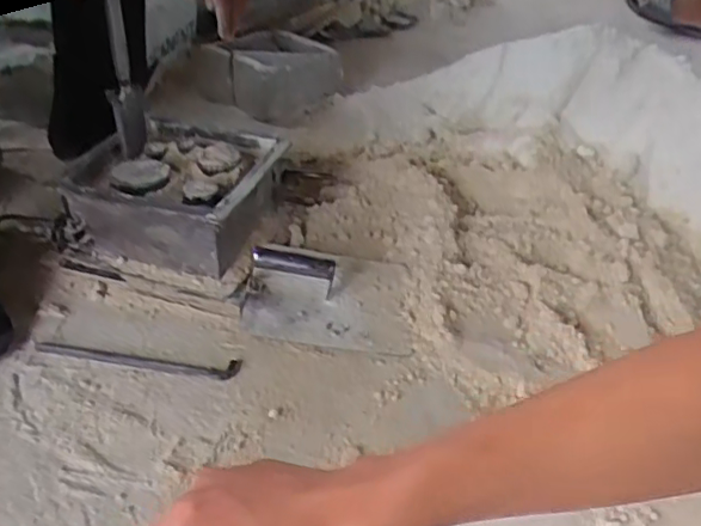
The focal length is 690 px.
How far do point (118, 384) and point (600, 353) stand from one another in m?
0.56

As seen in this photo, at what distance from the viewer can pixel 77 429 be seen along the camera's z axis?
0.69 meters

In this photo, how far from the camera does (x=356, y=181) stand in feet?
3.35

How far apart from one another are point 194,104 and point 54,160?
28.3 centimetres

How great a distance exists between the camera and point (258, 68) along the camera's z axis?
1155 millimetres

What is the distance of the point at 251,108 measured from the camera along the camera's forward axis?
1.20 m

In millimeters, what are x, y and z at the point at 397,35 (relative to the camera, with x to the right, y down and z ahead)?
(103, -505, 1522)

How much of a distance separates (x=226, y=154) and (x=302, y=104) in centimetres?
34.4

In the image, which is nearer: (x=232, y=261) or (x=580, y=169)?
(x=232, y=261)

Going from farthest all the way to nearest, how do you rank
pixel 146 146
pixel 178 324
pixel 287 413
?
pixel 146 146 → pixel 178 324 → pixel 287 413

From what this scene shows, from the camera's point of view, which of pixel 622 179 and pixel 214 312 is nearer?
pixel 214 312

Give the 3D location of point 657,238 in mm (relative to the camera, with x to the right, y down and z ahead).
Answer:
(423, -34, 946)

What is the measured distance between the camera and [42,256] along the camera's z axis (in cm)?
88.0

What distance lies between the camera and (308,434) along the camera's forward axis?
710mm

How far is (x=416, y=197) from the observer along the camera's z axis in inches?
38.54

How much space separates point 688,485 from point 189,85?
1.15 meters

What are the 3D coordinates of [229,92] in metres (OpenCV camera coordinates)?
(-0.211, -0.298, 1.200)

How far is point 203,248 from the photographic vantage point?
0.81m

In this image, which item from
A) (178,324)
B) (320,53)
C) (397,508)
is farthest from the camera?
(320,53)

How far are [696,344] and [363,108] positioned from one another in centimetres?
91.7

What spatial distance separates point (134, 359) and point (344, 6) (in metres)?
0.93

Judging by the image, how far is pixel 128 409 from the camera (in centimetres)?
71.6
